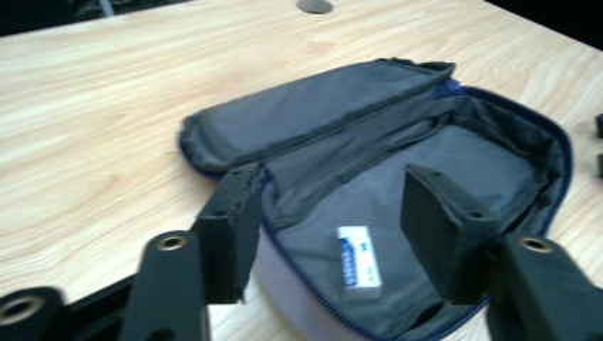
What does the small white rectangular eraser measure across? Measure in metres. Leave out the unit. 0.02
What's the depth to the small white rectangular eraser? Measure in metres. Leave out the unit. 0.17
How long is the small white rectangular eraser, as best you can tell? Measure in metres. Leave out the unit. 0.04
